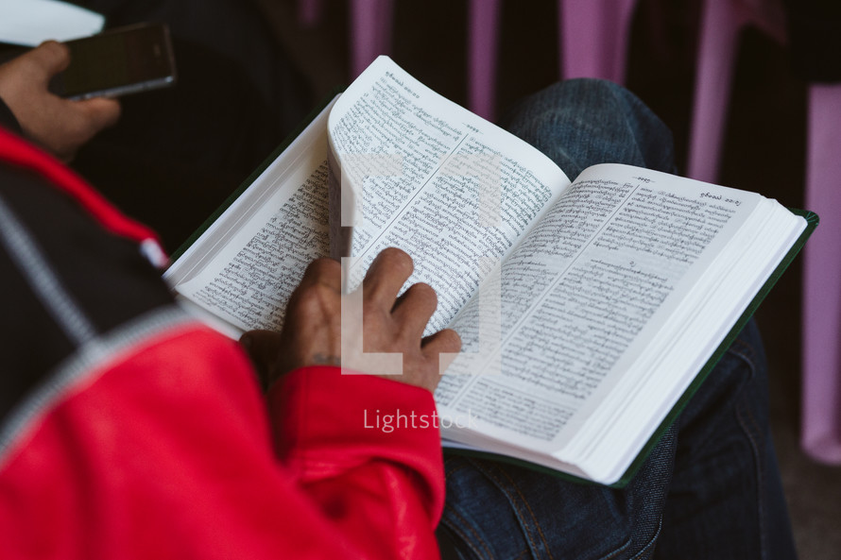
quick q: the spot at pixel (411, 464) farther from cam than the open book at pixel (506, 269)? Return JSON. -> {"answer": false}
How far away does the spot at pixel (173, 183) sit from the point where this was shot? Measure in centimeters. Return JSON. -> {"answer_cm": 88.4}
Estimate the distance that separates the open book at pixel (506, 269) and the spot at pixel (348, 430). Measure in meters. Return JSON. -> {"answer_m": 0.147}
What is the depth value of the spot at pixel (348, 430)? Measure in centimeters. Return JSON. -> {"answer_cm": 55.7}
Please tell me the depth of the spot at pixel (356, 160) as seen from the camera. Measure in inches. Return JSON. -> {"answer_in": 25.6}
